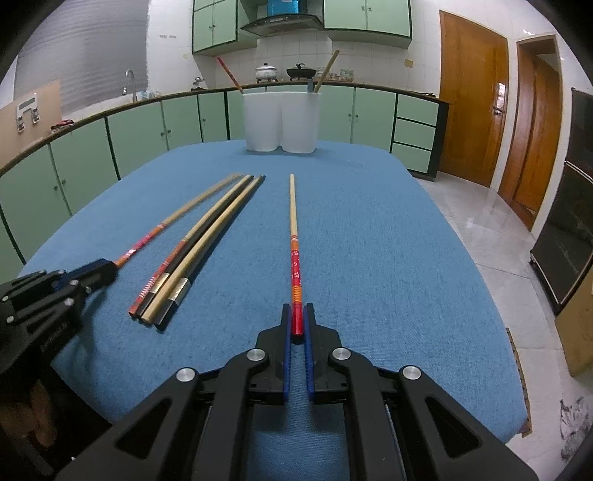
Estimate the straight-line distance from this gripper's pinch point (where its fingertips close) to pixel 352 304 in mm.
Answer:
35

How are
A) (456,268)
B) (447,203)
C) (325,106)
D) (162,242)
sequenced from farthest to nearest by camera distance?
(325,106)
(447,203)
(162,242)
(456,268)

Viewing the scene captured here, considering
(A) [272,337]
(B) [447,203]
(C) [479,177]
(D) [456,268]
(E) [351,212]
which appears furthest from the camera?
(C) [479,177]

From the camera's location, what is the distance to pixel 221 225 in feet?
0.66

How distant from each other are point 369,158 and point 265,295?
0.36m

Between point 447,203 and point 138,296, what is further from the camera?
point 447,203

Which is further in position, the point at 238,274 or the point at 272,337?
the point at 238,274

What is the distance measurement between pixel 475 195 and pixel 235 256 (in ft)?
7.89

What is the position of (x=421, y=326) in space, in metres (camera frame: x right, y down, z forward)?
(0.078, 0.047, 0.121)

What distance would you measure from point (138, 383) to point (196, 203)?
0.21m

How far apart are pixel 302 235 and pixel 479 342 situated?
0.538 ft

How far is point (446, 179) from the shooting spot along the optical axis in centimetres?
191.2

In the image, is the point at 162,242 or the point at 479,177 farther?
the point at 479,177

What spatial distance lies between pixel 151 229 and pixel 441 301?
0.27 meters

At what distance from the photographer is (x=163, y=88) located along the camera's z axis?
5.223 feet

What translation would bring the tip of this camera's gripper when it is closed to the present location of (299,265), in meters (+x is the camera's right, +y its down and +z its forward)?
(0.001, -0.026, 0.034)

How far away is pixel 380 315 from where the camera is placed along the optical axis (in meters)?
0.13

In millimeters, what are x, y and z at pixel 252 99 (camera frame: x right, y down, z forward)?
(-83, -284, 350)

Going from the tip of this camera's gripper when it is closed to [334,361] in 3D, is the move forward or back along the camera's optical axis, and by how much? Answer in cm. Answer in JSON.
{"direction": "back", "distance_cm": 5.9}

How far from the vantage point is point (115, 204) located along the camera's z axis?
0.27 m

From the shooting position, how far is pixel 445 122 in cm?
141.0

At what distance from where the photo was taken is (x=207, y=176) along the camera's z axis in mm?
317

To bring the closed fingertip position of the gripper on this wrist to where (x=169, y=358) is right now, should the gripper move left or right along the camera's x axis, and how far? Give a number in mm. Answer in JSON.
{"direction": "left", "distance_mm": 73}

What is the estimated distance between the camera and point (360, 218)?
0.718 ft

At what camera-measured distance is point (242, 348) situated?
11.2cm

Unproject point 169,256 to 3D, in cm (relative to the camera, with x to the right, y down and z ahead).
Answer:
(-10.4, 0.4, 16.5)

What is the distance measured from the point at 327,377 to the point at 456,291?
136 mm
